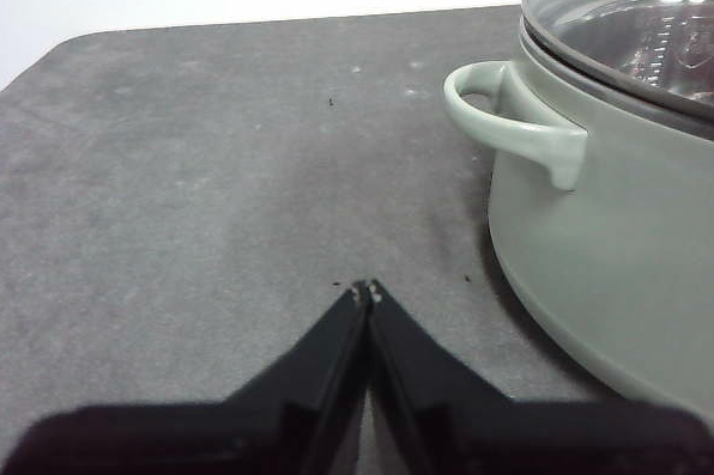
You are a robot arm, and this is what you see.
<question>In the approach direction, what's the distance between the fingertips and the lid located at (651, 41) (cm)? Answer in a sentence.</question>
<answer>The forward offset of the lid located at (651, 41) from the gripper's fingertips along the gripper's pointing direction is 20.1cm.</answer>
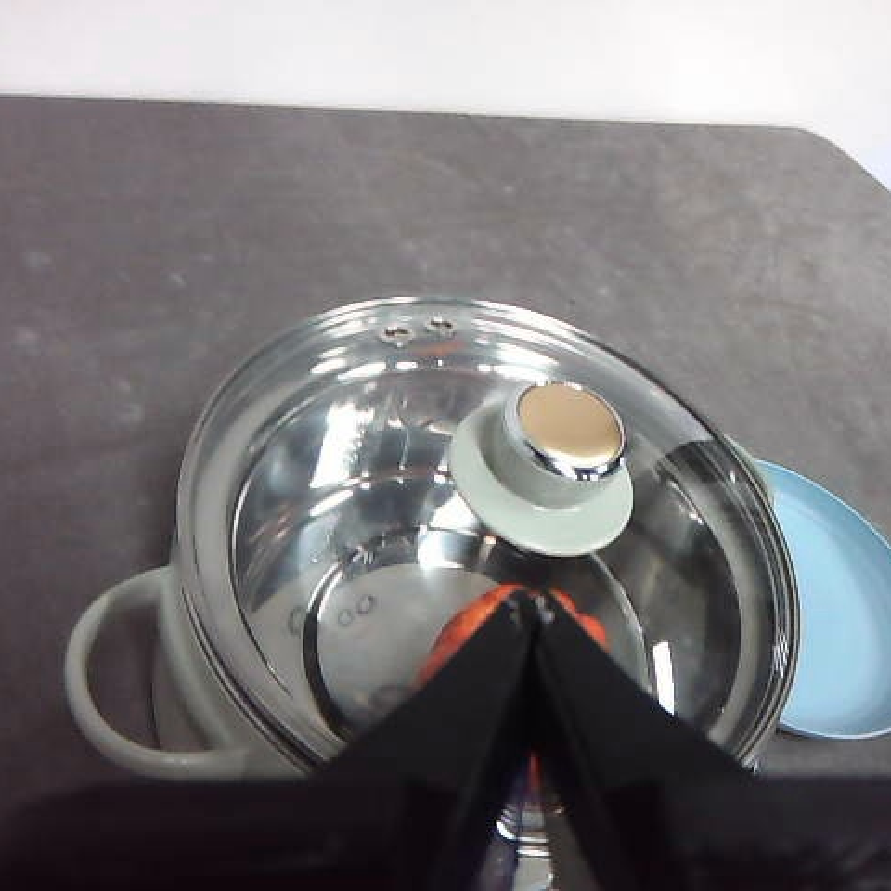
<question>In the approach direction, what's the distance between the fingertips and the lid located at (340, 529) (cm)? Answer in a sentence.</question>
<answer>The forward offset of the lid located at (340, 529) from the gripper's fingertips along the gripper's pointing direction is 20.8cm.</answer>
